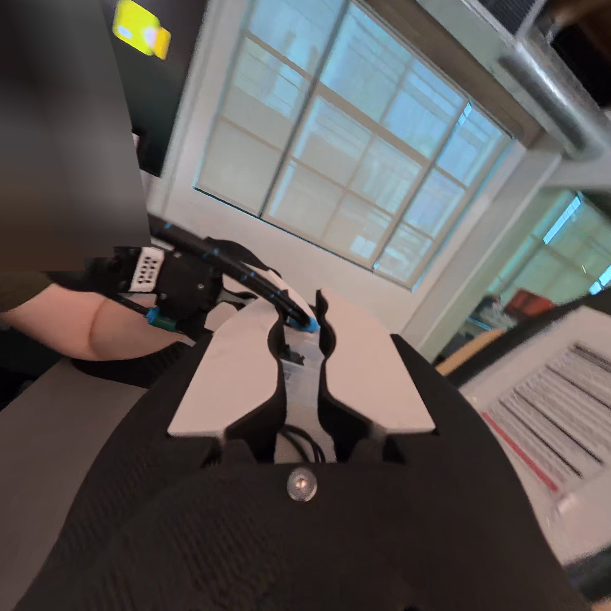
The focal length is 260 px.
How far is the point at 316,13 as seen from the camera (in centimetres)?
223.0

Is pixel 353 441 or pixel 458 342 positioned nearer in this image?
pixel 353 441

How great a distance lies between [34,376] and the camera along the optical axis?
45.7 cm

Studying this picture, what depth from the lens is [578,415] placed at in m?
0.33

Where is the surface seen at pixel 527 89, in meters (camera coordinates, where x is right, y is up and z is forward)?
(1.809, 1.754, 2.086)

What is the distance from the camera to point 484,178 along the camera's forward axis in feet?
10.12

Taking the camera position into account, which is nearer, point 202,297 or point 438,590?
point 438,590

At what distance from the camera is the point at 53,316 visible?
0.35 m

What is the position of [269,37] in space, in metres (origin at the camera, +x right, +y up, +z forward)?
(-0.314, 2.350, 2.249)

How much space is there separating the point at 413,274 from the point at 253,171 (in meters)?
2.37

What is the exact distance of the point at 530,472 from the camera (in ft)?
1.07

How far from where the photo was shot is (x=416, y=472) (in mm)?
53

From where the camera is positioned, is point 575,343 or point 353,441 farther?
point 575,343

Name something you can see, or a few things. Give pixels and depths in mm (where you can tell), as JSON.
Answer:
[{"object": "large window", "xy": [330, 148]}, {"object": "green plug", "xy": [162, 322], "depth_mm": 223}]

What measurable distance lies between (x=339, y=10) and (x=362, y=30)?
0.836 ft

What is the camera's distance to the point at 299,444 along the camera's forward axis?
452 mm

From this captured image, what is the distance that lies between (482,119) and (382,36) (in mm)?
1382

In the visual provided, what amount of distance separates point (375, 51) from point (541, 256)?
344.4cm
